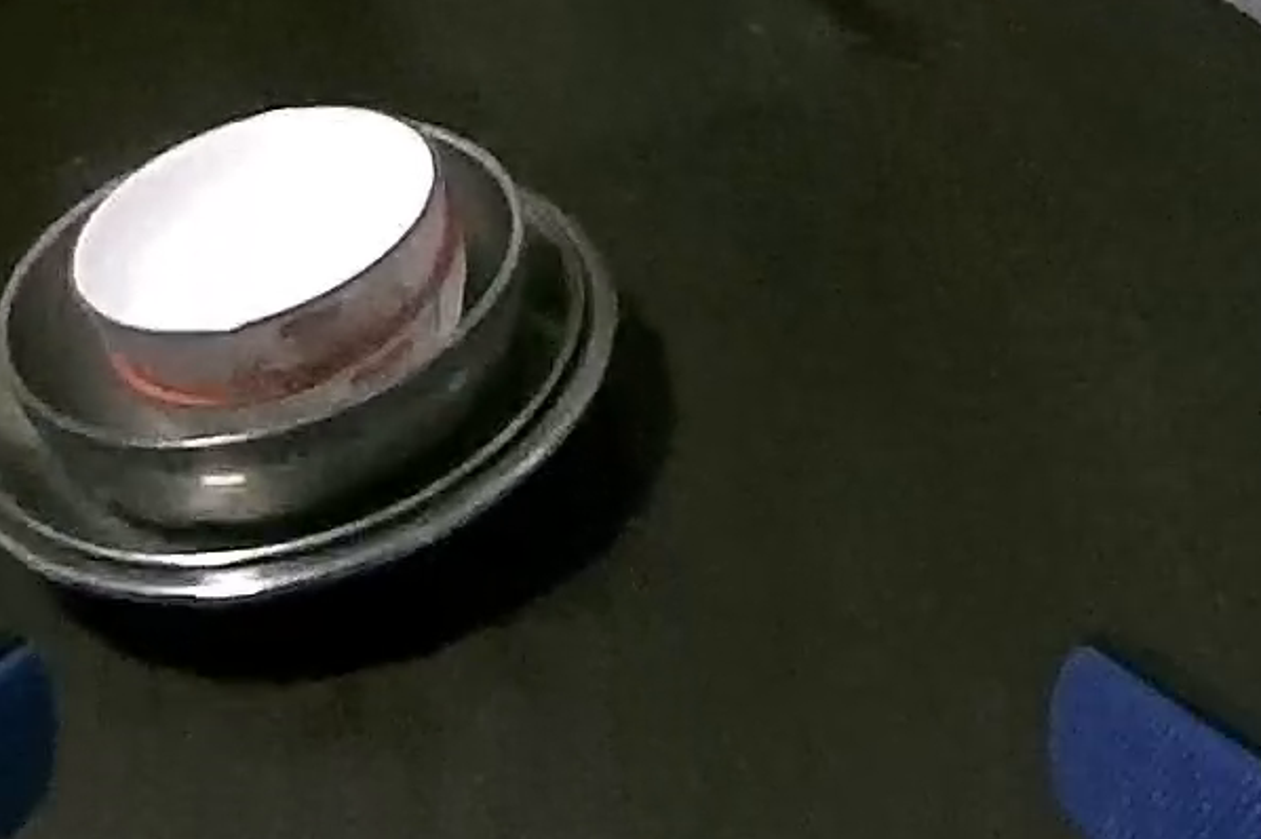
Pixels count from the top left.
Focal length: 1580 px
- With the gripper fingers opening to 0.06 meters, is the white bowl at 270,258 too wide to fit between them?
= Yes.
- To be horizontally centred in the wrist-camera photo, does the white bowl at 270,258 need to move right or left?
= right
